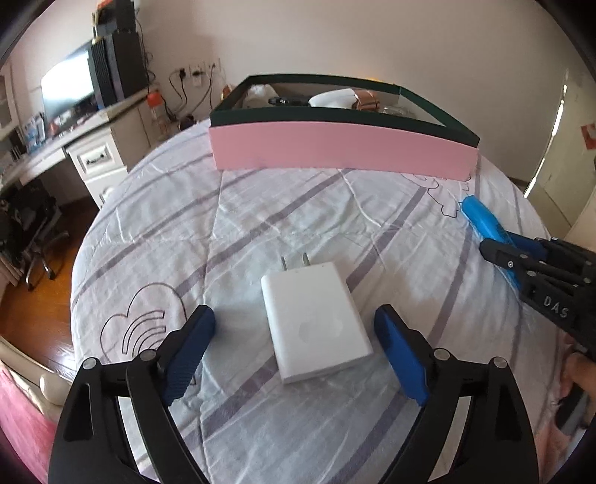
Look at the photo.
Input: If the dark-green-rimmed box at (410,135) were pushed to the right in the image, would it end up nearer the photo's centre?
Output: No.
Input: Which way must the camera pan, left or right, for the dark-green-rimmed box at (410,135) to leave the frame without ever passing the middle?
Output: Left.
